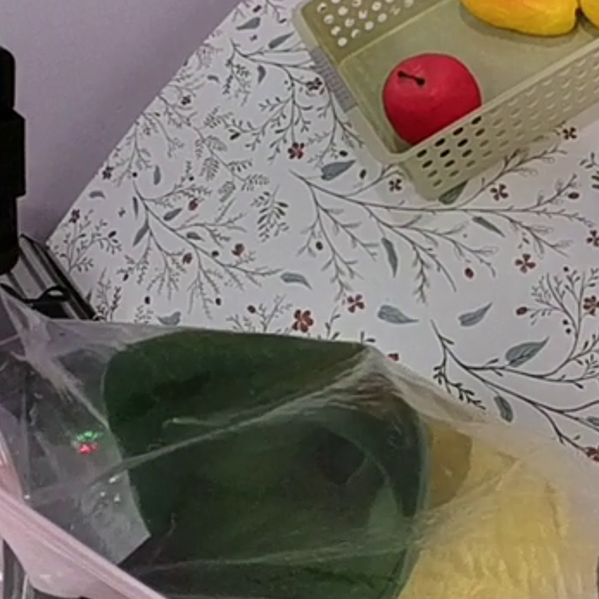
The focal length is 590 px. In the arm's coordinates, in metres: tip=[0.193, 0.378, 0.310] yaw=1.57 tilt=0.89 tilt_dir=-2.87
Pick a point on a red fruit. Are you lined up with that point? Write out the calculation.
Red fruit: at (432, 90)
Where the gripper would land if lowered straight down: (538, 508)
Gap right in the picture ≈ -0.039 m
Gap up in the picture ≈ 0.290 m
Picture right, in the arm's axes = (cos(yaw), sin(yaw)) = (cos(1.57), sin(1.57)) = (0.001, 1.000)
Picture up, in the arm's axes = (-sin(yaw), cos(yaw)) = (-1.000, 0.001)
Move = gap right · picture right + gap up · picture up = -0.039 · (0.001, 1.000) + 0.290 · (-1.000, 0.001) = (-0.290, -0.039) m
Target = tip + move = (0.193, 0.378) + (-0.290, -0.039) = (-0.097, 0.339) m
Distance to move = √((-0.290)² + (-0.039)²) = 0.293 m
Lined up (within 0.02 m)? 0.293 ≥ 0.02, so no
